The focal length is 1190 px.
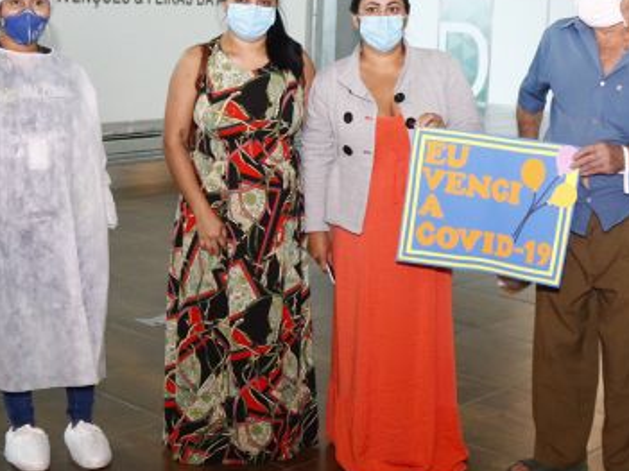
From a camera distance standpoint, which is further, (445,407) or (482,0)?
(482,0)

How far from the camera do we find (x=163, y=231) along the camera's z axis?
25.2 ft

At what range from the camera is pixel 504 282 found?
3.42 meters

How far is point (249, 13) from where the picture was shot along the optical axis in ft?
11.4

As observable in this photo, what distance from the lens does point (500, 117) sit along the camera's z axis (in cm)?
1545

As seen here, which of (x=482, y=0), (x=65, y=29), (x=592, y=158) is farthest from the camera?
(x=482, y=0)

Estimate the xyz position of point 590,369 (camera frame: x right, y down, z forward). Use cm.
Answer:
(81, 39, 348)

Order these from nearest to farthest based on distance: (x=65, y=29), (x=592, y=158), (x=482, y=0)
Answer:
(x=592, y=158) → (x=65, y=29) → (x=482, y=0)

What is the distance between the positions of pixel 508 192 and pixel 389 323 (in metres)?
0.56

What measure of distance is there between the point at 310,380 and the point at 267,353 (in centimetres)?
20

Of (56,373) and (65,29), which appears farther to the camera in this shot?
(65,29)

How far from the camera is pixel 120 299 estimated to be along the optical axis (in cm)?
589

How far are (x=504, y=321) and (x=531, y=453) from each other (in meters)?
1.77

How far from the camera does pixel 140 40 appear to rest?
8.92m

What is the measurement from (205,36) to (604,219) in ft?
21.6

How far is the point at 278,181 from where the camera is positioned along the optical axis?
11.9 feet

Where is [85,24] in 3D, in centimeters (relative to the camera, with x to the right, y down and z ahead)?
(-163, -151, 854)

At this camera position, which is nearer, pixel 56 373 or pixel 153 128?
pixel 56 373

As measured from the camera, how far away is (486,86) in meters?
16.9

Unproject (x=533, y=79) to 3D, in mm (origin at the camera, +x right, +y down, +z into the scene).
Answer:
(640, -456, 3454)

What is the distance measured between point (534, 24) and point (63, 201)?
45.1 ft

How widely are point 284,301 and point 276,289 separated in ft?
0.17

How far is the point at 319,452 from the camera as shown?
3890 mm
